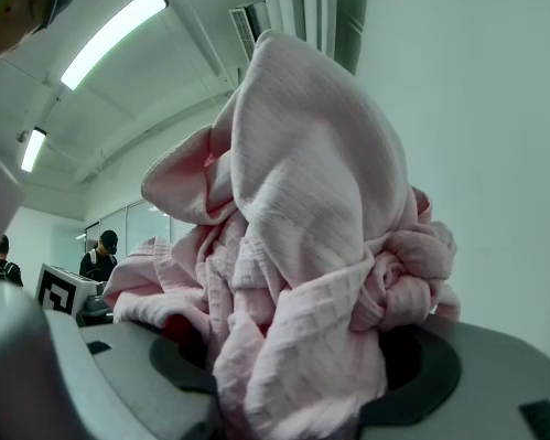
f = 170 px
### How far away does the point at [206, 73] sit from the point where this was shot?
Approximately 1.73 m

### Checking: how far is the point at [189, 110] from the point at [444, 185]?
Approximately 3.26 m

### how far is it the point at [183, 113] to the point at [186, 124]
Approximately 0.19 m

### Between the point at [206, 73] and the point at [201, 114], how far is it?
Approximately 0.77 m

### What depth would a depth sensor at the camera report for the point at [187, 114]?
Approximately 2.40 m

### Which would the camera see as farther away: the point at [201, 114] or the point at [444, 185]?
The point at [201, 114]

